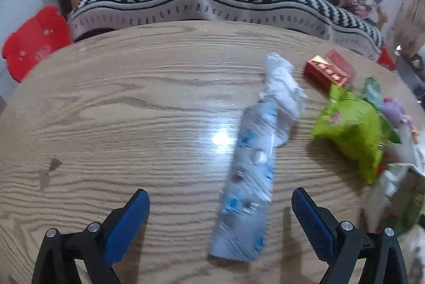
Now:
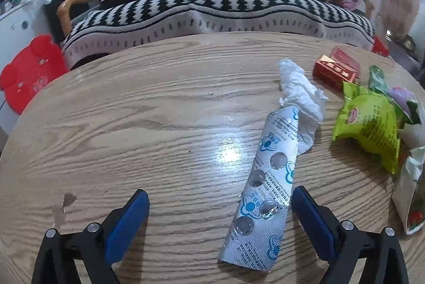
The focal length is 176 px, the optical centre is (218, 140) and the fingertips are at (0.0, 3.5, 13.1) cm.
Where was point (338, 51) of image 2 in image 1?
[334, 53]
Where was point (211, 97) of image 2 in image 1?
[195, 82]
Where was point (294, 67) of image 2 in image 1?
[281, 62]
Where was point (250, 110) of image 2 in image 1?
[230, 98]
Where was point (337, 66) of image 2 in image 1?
[329, 68]
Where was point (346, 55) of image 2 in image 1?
[342, 59]
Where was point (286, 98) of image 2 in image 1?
[265, 92]
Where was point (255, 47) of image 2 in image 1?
[251, 39]
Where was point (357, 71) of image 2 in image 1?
[350, 77]
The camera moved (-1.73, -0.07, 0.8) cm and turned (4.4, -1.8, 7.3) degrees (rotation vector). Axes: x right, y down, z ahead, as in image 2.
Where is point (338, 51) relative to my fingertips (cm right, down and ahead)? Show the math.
Match in image 1: (334, 53)
Lens distortion: too large to triangulate
Depth: about 19.9 cm
Right of the camera: about 18.5 cm
Down from the camera: about -13.8 cm
Offset = (right, down, depth) - fingertips = (18.5, -13.8, 19.9) - (0.0, 3.5, 13.1) = (18.5, -17.3, 6.8) cm
Between the fingers? no
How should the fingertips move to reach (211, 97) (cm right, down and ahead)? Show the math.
Match in image 1: (195, 82)
Lens distortion: too large to triangulate
Depth: about 17.4 cm
Right of the camera: about -0.8 cm
Down from the camera: about -4.4 cm
Offset = (right, down, depth) - fingertips = (-0.8, -4.4, 17.4) - (0.0, 3.5, 13.1) = (-0.8, -7.9, 4.3) cm
Between the fingers? no
